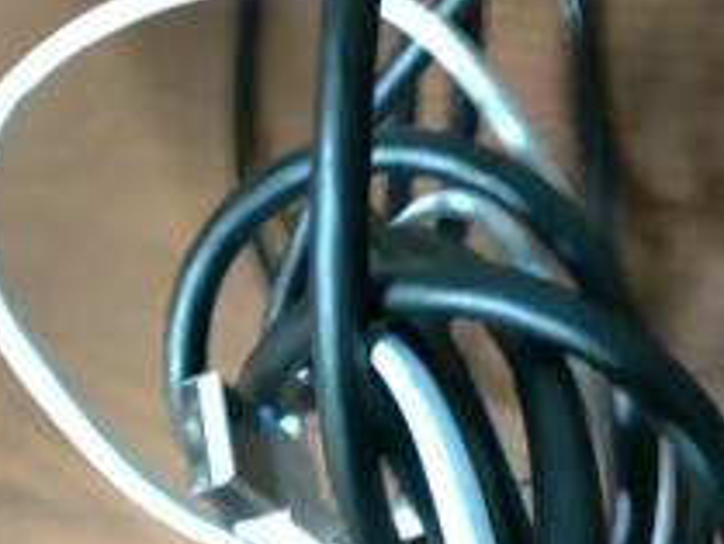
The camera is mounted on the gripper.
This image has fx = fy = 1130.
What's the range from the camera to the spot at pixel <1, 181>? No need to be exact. 33cm
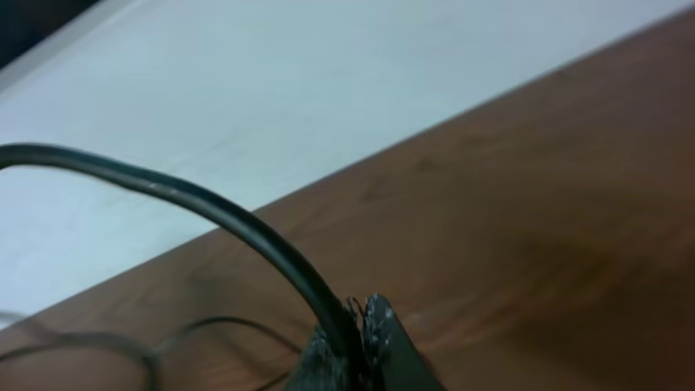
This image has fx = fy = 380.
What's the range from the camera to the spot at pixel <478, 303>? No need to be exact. 39cm
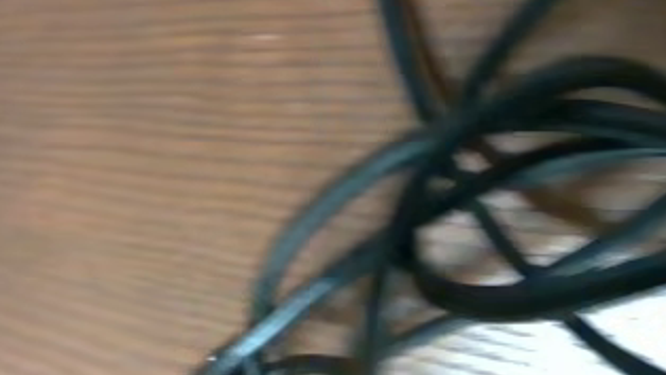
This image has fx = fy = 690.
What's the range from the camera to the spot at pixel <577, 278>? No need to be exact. 11cm
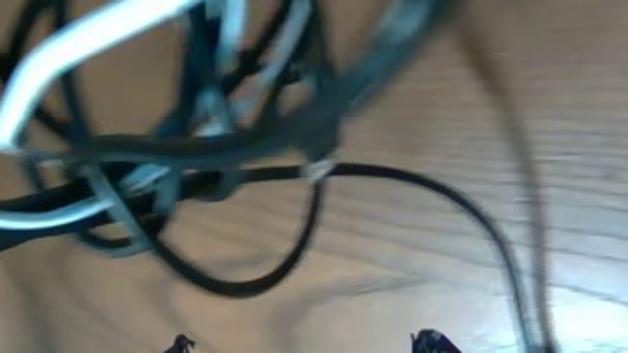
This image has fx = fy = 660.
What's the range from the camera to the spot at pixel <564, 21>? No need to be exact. 24cm
